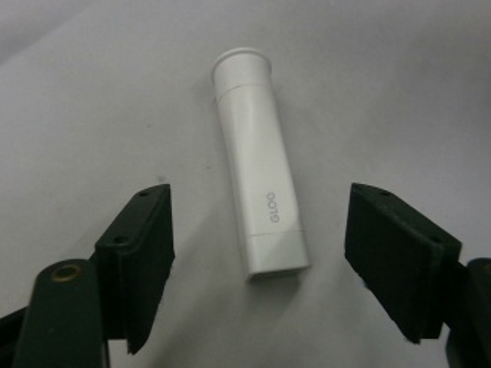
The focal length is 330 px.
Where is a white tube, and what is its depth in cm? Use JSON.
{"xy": [260, 161], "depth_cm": 11.6}
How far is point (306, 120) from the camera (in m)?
0.154
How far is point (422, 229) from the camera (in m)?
0.072
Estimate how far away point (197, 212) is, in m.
0.131
